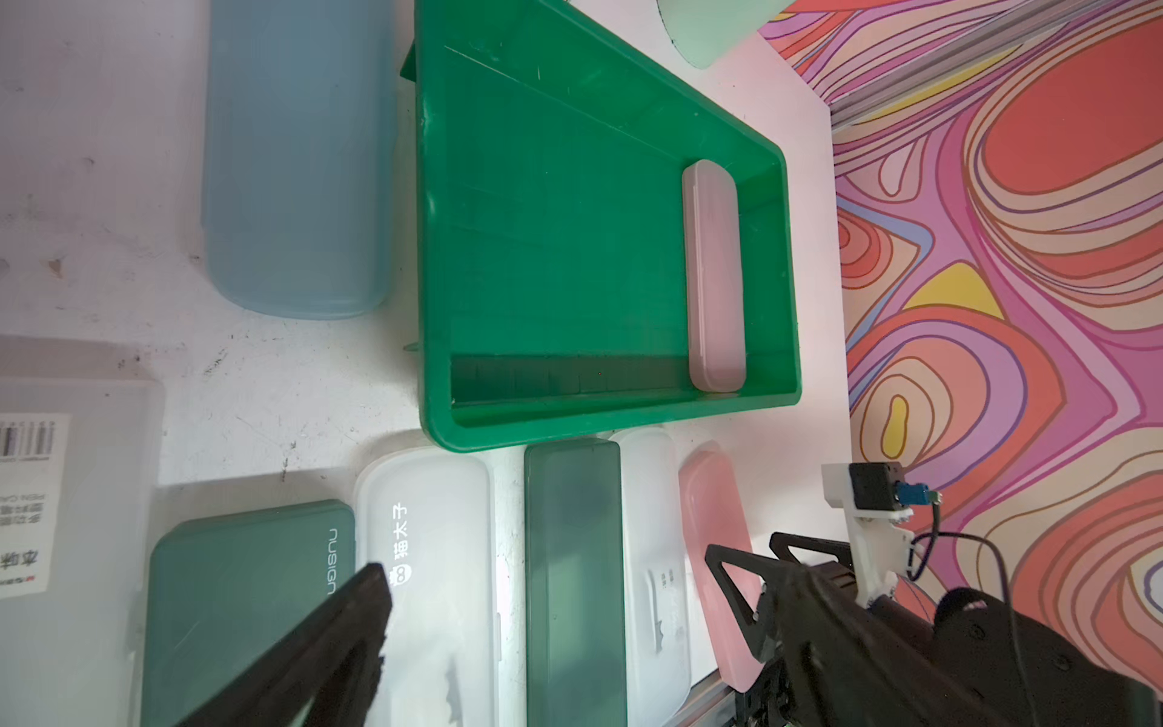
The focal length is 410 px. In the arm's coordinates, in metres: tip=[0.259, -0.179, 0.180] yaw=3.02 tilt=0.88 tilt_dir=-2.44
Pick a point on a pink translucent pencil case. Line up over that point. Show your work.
Pink translucent pencil case: at (709, 185)
Spot straight below the gripper: (399, 494)
Offset right in the picture ≈ 0.274 m
Offset up in the picture ≈ 0.247 m
Picture right, in the arm's axes = (cos(yaw), sin(yaw)) = (cos(3.02), sin(3.02)) = (-0.993, 0.121)
Picture up, in the arm's axes = (-sin(yaw), cos(yaw)) = (-0.121, -0.993)
Move = offset right · picture right + offset up · picture up = 0.274 · (-0.993, 0.121) + 0.247 · (-0.121, -0.993) = (-0.302, -0.212) m
Target = tip + move = (0.259, -0.179) + (-0.302, -0.212) = (-0.043, -0.391) m
Distance to move = √((-0.302)² + (-0.212)²) = 0.369 m
Already lined up (within 0.02 m)? 0.369 ≥ 0.02, so no
